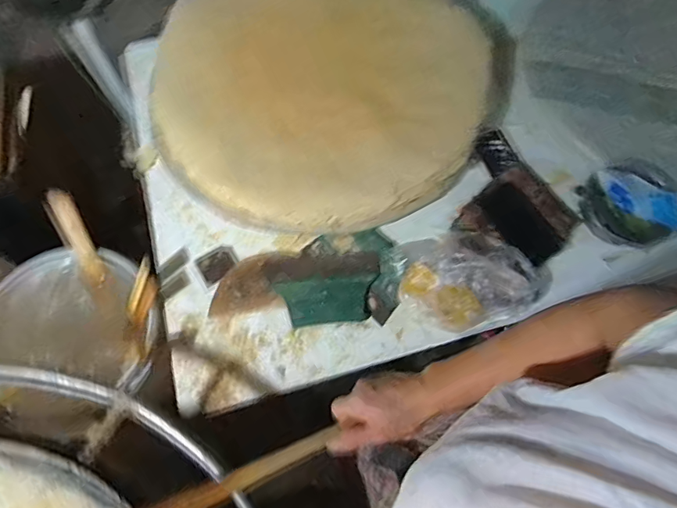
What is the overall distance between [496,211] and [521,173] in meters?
0.085

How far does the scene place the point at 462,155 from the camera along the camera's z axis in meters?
0.782

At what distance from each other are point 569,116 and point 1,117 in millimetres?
1305

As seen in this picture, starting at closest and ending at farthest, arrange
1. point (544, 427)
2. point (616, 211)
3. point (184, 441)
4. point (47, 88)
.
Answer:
point (544, 427) → point (184, 441) → point (616, 211) → point (47, 88)

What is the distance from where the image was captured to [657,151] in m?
0.883

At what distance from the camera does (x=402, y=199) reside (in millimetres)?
776

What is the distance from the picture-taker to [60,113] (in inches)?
52.07

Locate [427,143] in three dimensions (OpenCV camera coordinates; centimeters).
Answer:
(15.1, -18.8, 77.1)

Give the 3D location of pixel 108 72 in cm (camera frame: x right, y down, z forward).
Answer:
(-53.5, -42.2, 105.3)

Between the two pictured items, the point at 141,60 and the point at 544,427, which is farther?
the point at 141,60

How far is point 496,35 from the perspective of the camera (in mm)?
992

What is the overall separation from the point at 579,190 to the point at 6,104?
1.356 metres

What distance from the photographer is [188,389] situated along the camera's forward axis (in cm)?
72.2

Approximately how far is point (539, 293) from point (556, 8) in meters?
0.793

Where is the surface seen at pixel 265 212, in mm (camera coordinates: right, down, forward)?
(-126, -71, 780)

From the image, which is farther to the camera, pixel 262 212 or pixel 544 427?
pixel 262 212

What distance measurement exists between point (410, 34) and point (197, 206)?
529 millimetres

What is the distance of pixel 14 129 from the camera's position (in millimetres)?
1137

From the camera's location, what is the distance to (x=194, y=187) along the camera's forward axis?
2.744ft

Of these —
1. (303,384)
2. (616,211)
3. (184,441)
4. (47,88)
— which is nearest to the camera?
(184,441)

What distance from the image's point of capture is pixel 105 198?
147.9cm

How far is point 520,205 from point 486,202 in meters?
0.061
